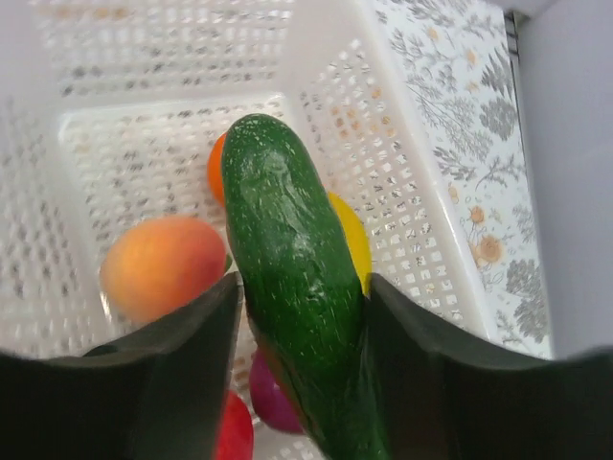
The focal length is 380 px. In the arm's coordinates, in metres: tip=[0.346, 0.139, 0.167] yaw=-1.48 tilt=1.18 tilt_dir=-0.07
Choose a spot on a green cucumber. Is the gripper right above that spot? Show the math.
Green cucumber: at (292, 278)
Spot straight below the gripper: (303, 282)
Gap right in the picture: about -0.010 m
Gap up in the picture: about -0.002 m
Picture right, in the arm's axes = (cos(yaw), sin(yaw)) = (cos(-1.48), sin(-1.48)) = (0.091, -0.996)
Picture up, in the arm's axes = (-sin(yaw), cos(yaw)) = (0.996, 0.091)
Move = gap right * picture right + gap up * picture up = -0.010 * (0.091, -0.996) + (-0.002) * (0.996, 0.091) = (-0.003, 0.010) m
Target = tip + move = (0.346, 0.139) + (-0.003, 0.010) = (0.343, 0.149) m
Length of the move = sqrt((-0.003)^2 + 0.010^2) = 0.010 m
Lined up (within 0.02 m)? 0.010 < 0.02, so yes
